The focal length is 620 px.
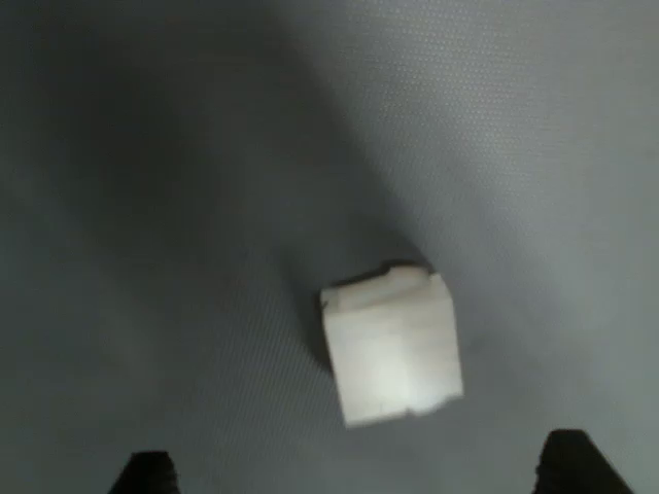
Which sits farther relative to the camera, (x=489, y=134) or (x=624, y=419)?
(x=624, y=419)

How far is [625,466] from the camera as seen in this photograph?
178 mm

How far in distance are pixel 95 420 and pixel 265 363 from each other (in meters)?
0.045

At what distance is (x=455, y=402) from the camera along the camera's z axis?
16.4cm

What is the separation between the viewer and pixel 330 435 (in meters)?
0.165

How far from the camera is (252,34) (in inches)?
4.85

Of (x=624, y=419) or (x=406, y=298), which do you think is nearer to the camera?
(x=406, y=298)

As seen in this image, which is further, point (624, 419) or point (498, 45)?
point (624, 419)

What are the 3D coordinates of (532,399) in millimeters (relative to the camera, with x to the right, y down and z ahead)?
(53, 40, 165)

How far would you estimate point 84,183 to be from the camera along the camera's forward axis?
13.3 cm

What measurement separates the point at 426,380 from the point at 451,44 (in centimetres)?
7.4

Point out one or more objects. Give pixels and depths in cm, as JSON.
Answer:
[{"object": "terminal", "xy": [392, 346], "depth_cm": 14.1}]

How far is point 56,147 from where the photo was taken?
129mm

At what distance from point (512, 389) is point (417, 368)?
0.114 feet

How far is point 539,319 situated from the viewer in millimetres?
157

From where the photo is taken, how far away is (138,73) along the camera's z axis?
0.409 feet

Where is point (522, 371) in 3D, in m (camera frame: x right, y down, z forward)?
(0.050, 0.032, 0.163)

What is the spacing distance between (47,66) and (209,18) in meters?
0.033
